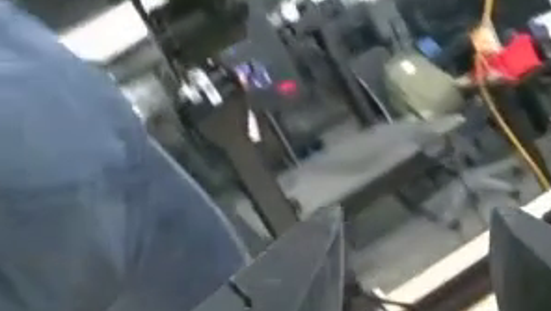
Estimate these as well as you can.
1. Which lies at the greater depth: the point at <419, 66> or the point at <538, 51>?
My answer is the point at <419, 66>.
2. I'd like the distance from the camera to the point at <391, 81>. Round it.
3.6 m from the camera.
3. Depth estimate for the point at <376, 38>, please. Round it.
Approximately 3.8 m.
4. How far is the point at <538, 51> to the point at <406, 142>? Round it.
Roughly 1.4 m.
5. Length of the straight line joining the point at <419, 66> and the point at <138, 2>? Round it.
They're about 3.2 m apart.
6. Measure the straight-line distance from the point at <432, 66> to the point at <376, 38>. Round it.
I get 0.4 m.
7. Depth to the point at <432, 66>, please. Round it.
The camera is 3.5 m from the point at <432, 66>.
